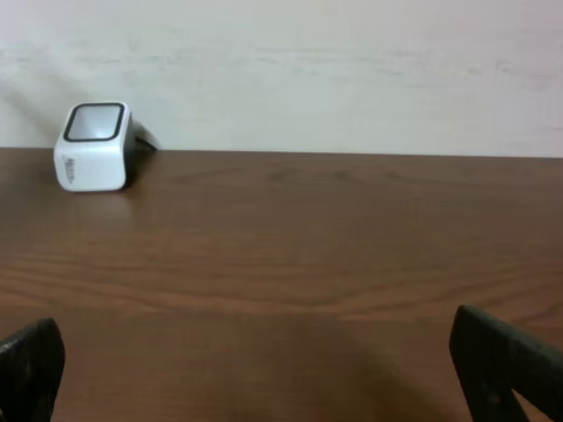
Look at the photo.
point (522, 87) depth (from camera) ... 0.561 metres.
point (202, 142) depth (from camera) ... 0.598 metres.
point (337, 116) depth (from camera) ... 0.579 metres.
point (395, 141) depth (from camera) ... 0.601 metres.
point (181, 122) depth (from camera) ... 0.581 metres.
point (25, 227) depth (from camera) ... 0.406 metres.
